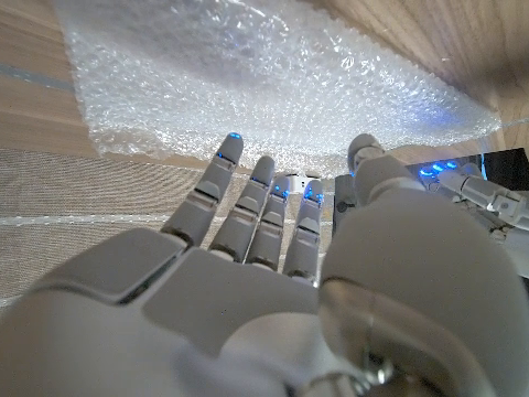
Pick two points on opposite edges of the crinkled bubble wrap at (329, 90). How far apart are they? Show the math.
Real size ≈ 34.3 cm
Endpoints: (72, 63), (480, 106)
Size in the image = √((480 − 72)² + (106 − 63)²) = 410 px
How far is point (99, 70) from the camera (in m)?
0.17
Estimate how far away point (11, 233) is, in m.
0.35
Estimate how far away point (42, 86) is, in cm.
19.7
